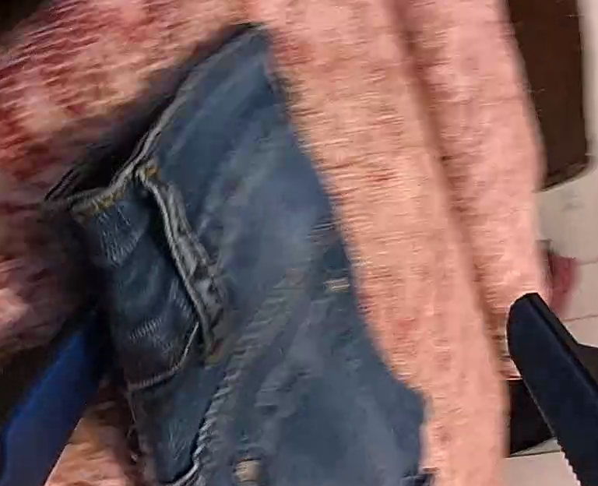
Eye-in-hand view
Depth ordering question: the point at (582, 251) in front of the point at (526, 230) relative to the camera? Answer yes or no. No
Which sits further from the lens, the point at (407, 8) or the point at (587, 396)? The point at (407, 8)
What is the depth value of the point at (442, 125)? Around 78.0 centimeters
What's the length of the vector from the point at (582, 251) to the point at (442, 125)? Around 250.2 centimeters
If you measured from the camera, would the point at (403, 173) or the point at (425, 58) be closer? The point at (403, 173)
